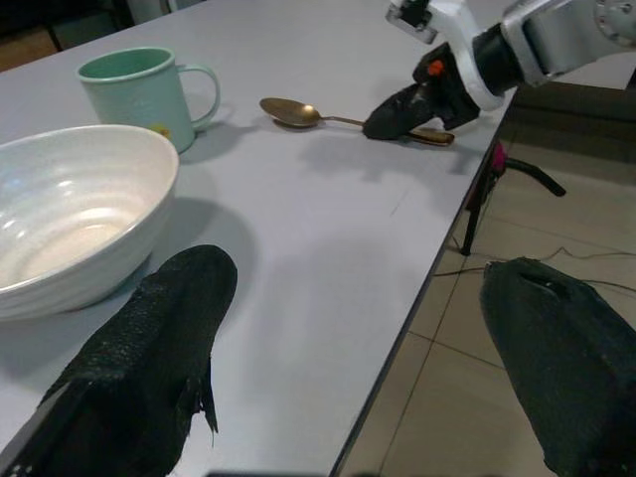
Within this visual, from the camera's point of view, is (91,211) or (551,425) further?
(91,211)

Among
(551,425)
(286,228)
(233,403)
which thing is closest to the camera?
(551,425)

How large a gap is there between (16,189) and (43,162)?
24mm

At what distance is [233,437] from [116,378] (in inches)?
5.76

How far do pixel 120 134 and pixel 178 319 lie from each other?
0.778 feet

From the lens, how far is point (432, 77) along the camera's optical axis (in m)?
0.31

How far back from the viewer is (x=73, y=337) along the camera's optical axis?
22.5cm

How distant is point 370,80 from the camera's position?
0.45m

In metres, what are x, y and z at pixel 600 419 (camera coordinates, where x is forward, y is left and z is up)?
(0.061, -0.042, -0.027)

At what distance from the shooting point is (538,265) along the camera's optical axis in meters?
0.09

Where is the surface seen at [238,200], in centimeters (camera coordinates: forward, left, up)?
(31.0, 6.3, 3.0)

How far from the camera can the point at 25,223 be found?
0.26m

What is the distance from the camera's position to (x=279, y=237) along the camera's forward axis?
0.910ft

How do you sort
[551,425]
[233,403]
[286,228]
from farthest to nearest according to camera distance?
[286,228]
[233,403]
[551,425]

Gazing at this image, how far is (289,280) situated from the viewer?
0.815 feet

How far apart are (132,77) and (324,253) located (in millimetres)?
198

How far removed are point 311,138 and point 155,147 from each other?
15.5 centimetres

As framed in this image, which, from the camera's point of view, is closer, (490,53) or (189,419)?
(189,419)

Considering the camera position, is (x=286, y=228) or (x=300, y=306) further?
(x=286, y=228)

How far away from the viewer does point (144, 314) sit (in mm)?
65

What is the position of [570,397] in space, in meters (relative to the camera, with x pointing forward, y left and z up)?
(0.068, -0.042, -0.027)

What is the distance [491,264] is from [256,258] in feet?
0.61

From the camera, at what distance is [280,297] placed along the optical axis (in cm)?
23.9
